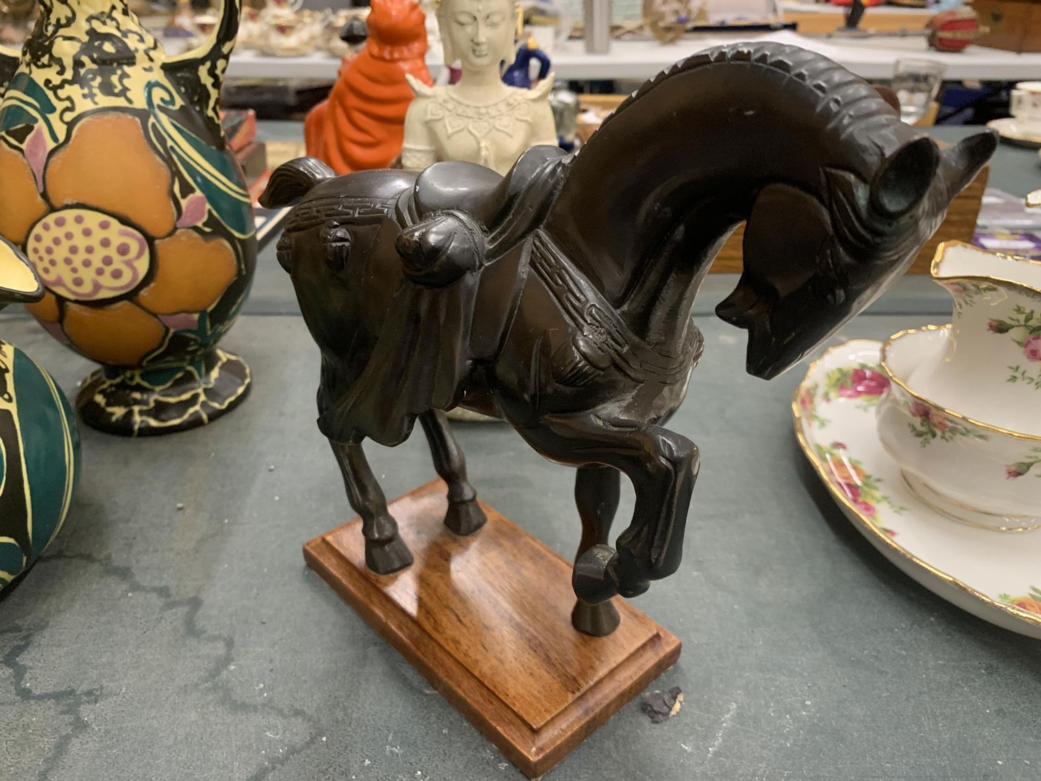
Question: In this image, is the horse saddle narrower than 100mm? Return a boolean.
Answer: True

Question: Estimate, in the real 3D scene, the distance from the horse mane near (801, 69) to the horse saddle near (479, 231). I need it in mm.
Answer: 125mm.

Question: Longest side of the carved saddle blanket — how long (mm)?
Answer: 121mm.

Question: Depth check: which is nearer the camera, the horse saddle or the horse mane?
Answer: The horse mane.

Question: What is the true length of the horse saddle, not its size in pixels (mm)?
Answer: 77mm.

